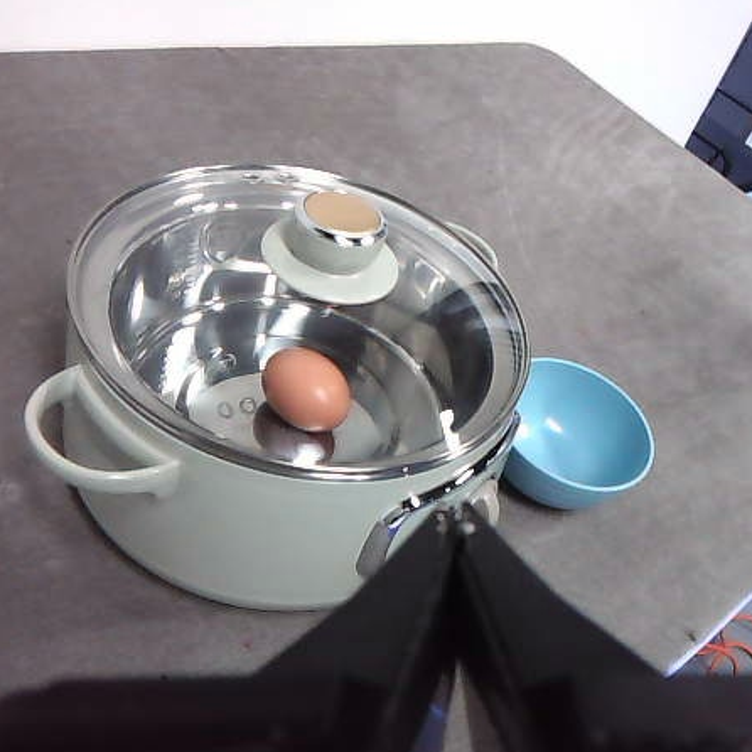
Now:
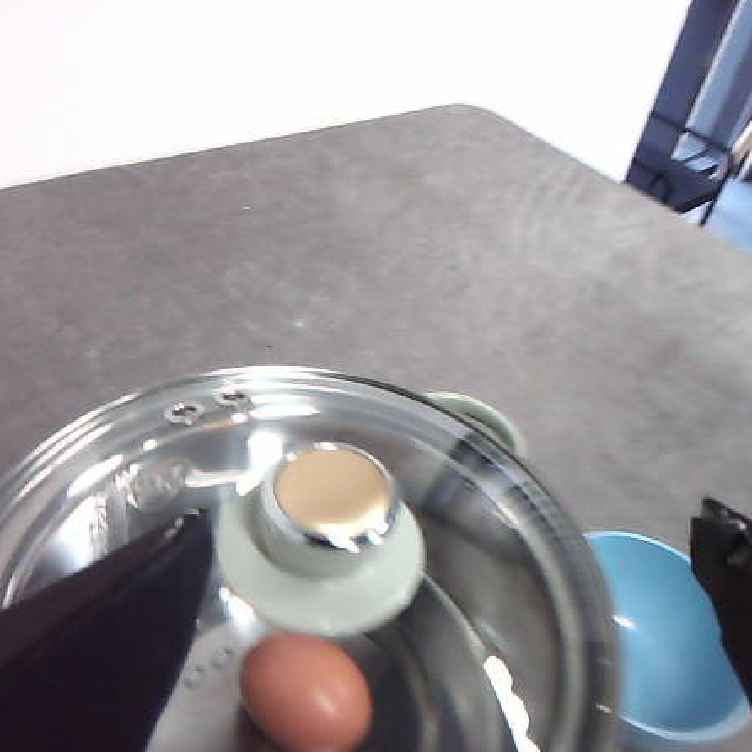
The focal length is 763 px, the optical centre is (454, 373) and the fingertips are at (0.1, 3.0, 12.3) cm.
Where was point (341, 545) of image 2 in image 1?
[340, 240]
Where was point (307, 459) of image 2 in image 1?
[330, 195]
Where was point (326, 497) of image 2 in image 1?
[337, 218]
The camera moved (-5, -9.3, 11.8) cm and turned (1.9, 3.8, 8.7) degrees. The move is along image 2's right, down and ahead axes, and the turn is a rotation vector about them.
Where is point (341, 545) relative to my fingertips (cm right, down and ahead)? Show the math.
Match in image 1: (340, 240)
Lens distortion: small
Corrected for the turn = (340, 240) rotated by (-1.9, -3.8, -8.7) degrees = (271, 287)
Shift in y = 287 - 545 = -258 px
Pixels from centre = 287 - 373 = -86 px
Depth = (focal length · move down - pixels from centre · move ahead) / shift = (763 · (-9.3) - (-86) · 11.8) / (-258) = (-7095.9 - (-1014.8)) / (-258) = -6081.1 / (-258) = 23.6 cm
Right of the camera = (x - centre x) · depth / focal length = (341 - 454) · 23.6 / 763 = -3.5 cm
Down from the camera = (y - centre y) · depth / focal length = (545 - 373) · 23.6 / 763 = 5.3 cm
Offset = (right, down, depth) - fingertips = (-3.5, 5.3, 23.6) - (0.1, 3.0, 12.3) = (-3.6, 2.3, 11.3) cm
Would the fingertips close on that exact spot? no
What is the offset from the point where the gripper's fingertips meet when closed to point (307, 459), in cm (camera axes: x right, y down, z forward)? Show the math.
Match in image 1: (330, 195)
Lens distortion: small
Corrected for the turn = (330, 195) rotated by (-1.9, -3.8, -8.7) degrees = (255, 244)
Shift in y = 244 - 459 = -215 px
Pixels from centre = 244 - 373 = -129 px
Depth = (focal length · move down - pixels from centre · move ahead) / shift = (763 · (-9.3) - (-129) · 11.8) / (-215) = (-7095.9 - (-1522.2)) / (-215) = -5573.7 / (-215) = 25.9 cm
Right of the camera = (x - centre x) · depth / focal length = (307 - 454) · 25.9 / 763 = -5.0 cm
Down from the camera = (y - centre y) · depth / focal length = (459 - 373) · 25.9 / 763 = 2.9 cm
Offset = (right, down, depth) - fingertips = (-5.0, 2.9, 25.9) - (0.1, 3.0, 12.3) = (-5.1, -0.1, 13.6) cm
Would the fingertips close on that exact spot? no
